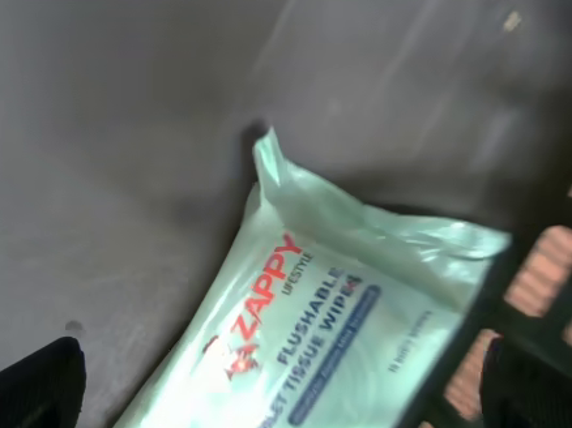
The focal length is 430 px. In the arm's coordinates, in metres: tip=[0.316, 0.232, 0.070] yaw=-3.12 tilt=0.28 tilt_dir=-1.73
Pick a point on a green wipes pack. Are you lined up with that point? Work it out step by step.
Green wipes pack: at (295, 367)
Spot straight below the gripper: (266, 298)
Gap right in the picture ~ 0.009 m
Gap up in the picture ~ -0.021 m
Picture right, in the arm's axes = (cos(yaw), sin(yaw)) = (cos(-3.12), sin(-3.12)) = (-1.000, -0.022)
Picture up, in the arm's axes = (-sin(yaw), cos(yaw)) = (0.022, -1.000)
Move = gap right * picture right + gap up * picture up = 0.009 * (-1.000, -0.022) + (-0.021) * (0.022, -1.000) = (-0.009, 0.021) m
Goal = tip + move = (0.316, 0.232) + (-0.009, 0.021) = (0.307, 0.253) m
Length of the move = sqrt((-0.009)**2 + 0.021**2) = 0.023 m
Lined up (within 0.02 m)? 0.023 >= 0.02, so no
